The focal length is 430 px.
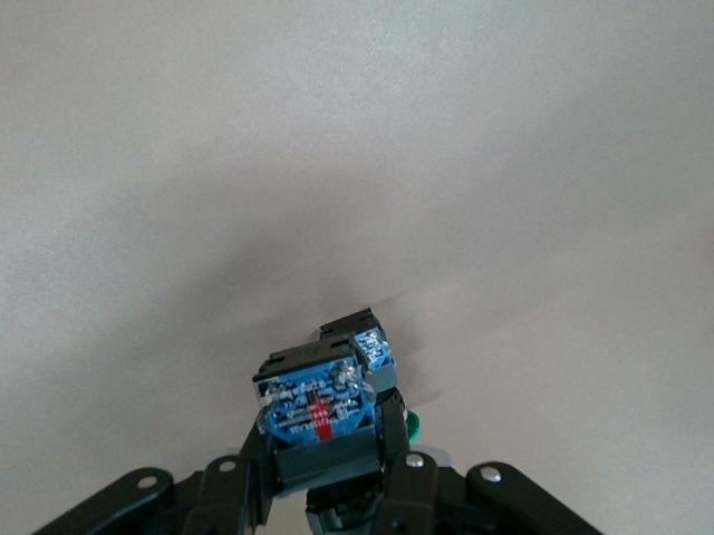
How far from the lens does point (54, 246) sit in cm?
22.9

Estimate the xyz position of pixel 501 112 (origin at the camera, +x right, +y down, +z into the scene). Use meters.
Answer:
(0.076, -0.084, 0.229)

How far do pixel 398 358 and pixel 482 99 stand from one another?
0.156 metres

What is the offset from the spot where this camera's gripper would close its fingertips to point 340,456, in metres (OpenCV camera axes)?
(0.005, -0.002, -0.032)

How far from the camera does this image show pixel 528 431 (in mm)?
296

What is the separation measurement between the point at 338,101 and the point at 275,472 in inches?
6.80

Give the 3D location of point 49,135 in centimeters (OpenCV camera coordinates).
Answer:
(-15.4, -6.6, 21.2)

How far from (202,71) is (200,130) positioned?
0.028m

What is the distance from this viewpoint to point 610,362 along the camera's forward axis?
11.21 inches

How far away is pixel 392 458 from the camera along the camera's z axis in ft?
0.397

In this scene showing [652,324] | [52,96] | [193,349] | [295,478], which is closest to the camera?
[295,478]

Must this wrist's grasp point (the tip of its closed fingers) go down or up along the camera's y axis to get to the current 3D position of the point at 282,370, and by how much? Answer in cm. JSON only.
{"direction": "up", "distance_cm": 2.8}

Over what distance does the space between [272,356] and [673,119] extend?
251 millimetres

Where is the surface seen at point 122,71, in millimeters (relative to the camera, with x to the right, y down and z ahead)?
(-115, -95, 206)

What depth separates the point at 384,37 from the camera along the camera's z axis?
213mm

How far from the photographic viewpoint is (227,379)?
262 mm

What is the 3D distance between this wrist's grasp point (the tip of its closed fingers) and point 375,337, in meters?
0.077

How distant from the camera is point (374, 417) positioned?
5.34 inches

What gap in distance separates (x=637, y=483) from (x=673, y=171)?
0.231 m

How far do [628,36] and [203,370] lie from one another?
0.982 feet

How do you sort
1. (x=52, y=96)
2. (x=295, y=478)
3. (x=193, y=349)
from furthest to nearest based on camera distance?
(x=193, y=349) → (x=52, y=96) → (x=295, y=478)

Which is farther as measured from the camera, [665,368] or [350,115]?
[665,368]

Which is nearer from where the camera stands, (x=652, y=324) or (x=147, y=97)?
(x=147, y=97)

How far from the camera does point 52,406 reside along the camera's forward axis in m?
0.257

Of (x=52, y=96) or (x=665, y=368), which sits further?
(x=665, y=368)

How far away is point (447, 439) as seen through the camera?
0.956 ft

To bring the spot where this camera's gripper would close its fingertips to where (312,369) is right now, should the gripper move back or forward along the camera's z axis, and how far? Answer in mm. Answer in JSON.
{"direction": "back", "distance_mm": 30}
